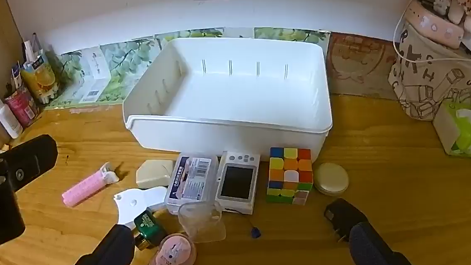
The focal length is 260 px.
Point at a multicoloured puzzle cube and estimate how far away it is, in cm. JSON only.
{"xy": [291, 168], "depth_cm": 31.8}
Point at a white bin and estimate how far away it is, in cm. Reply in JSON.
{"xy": [207, 96], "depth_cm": 49.8}
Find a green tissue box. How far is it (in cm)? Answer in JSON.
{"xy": [458, 136], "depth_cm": 34.3}
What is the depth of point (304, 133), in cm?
32.1
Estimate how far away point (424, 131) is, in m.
0.422
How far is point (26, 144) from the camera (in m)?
0.090
